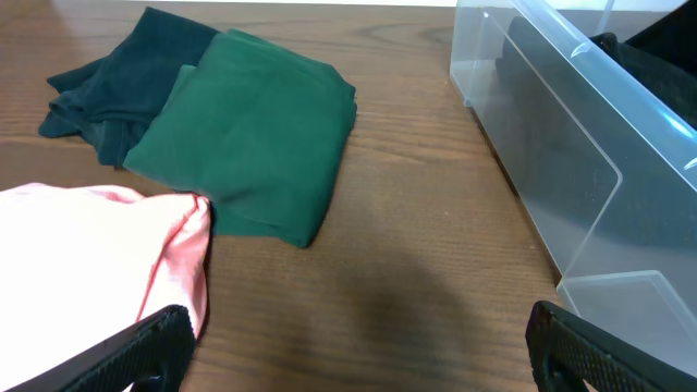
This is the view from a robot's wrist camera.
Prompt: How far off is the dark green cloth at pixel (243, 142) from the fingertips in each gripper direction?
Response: 72 mm to the left, then 1 mm up, then 159 mm forward

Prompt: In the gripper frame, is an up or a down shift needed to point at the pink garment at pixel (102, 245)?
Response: down

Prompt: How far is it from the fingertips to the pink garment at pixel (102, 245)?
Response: 177 mm

